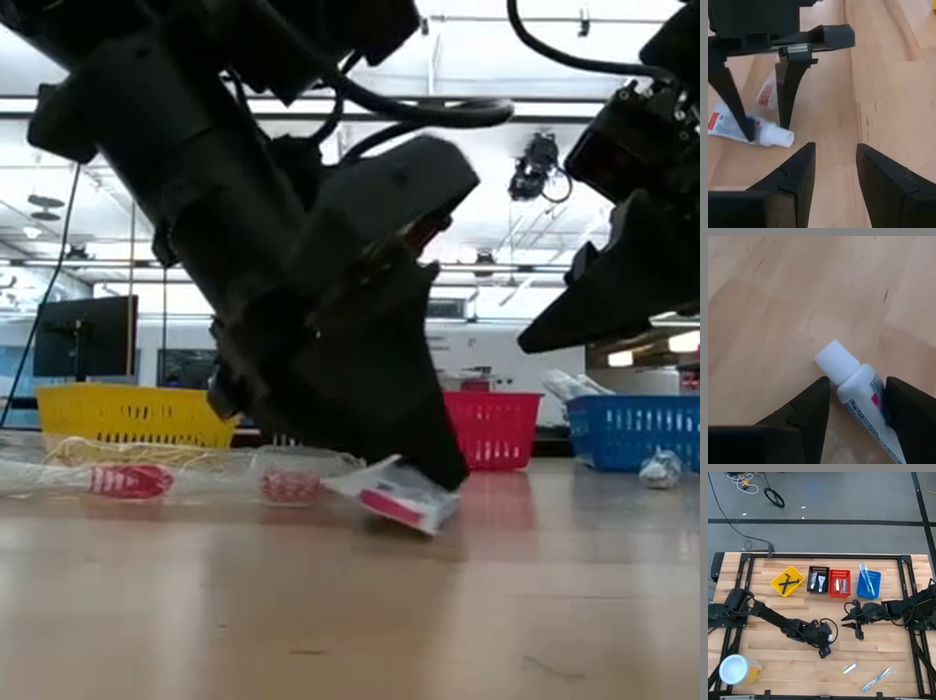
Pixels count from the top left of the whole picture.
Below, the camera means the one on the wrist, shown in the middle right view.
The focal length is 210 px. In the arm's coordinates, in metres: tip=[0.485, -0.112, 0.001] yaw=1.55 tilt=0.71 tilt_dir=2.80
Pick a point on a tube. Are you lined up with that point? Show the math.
Tube: pixel (859, 395)
Where the gripper would land, going straight down: (859, 387)
Error right in the image ≈ -0.006 m
Error up in the image ≈ -0.006 m
Image right, in the arm's axes = (cos(yaw), sin(yaw)) = (cos(1.55), sin(1.55)) = (0.021, 1.000)
Image up, in the arm's axes = (-sin(yaw), cos(yaw)) = (-1.000, 0.021)
Move = error right · image right + error up · image up = -0.006 · (0.021, 1.000) + (-0.006) · (-1.000, 0.021) = (0.006, -0.006) m
Target = tip + move = (0.485, -0.112) + (0.006, -0.006) = (0.491, -0.118) m
Distance to move = √(0.006² + (-0.006)²) = 0.008 m
Lined up (within 0.02 m)? 0.008 < 0.02, so yes
